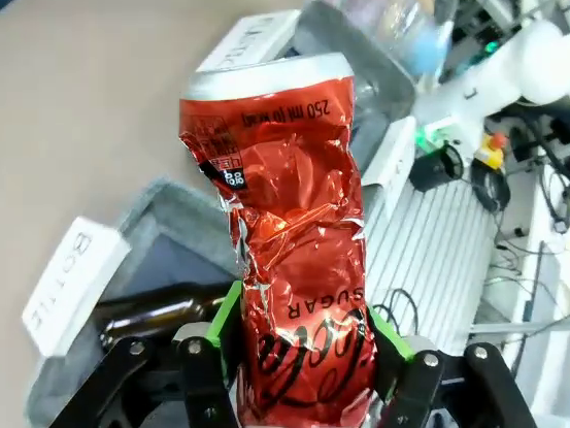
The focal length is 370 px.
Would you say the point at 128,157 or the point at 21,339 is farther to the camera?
the point at 128,157

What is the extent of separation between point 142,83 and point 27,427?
43.1 cm

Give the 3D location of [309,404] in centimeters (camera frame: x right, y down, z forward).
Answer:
(0.8, 6.1, 10.8)

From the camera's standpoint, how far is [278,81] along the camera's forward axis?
97 millimetres

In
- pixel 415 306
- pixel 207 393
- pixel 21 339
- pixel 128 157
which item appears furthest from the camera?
pixel 415 306

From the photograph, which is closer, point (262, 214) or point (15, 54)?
point (262, 214)

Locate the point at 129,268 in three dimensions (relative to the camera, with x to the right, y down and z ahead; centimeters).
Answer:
(-17.1, 5.9, 38.3)

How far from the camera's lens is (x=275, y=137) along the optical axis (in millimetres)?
103

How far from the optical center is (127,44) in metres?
0.44

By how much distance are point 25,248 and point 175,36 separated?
1.134 feet

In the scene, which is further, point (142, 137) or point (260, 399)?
point (142, 137)

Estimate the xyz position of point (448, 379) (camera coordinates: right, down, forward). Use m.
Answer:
(0.048, 0.047, 0.093)

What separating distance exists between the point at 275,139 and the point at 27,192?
0.37 metres

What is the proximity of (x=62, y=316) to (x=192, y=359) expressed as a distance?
246 mm

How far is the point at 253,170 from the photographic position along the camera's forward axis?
0.346ft

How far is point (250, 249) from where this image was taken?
10.9 cm

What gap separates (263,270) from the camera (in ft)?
0.35

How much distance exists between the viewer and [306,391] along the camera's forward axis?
0.351 feet

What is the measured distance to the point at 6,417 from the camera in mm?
261

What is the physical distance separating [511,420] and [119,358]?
109 mm

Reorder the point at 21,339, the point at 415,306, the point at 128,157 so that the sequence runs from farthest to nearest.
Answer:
the point at 415,306, the point at 128,157, the point at 21,339

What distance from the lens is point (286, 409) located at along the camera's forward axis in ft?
0.35
